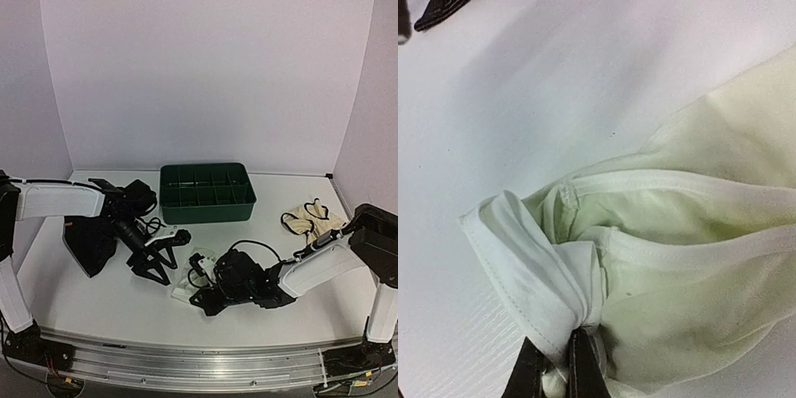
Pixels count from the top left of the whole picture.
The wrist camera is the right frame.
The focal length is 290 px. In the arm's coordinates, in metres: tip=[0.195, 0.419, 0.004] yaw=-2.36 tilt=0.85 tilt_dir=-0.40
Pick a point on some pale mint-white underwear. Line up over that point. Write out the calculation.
Pale mint-white underwear: at (696, 249)
Spot straight below the gripper: (554, 345)
Offset right in the image ≈ 0.052 m
Offset up in the image ≈ 0.031 m
Image right, in the arm's axes = (cos(yaw), sin(yaw)) = (cos(-2.36), sin(-2.36)) = (-0.710, -0.704)
Image up, in the arm's axes = (-sin(yaw), cos(yaw)) = (0.704, -0.710)
Move = offset right × image right + offset up × image up = 0.052 × (-0.710, -0.704) + 0.031 × (0.704, -0.710) = (-0.015, -0.059) m
New position = tip + move = (0.195, 0.419) + (-0.015, -0.059) = (0.180, 0.360) m
Length of the move = √((-0.015)² + (-0.059)²) = 0.061 m
Lined up to begin with (within 0.02 m)? 0.061 ≥ 0.02, so no
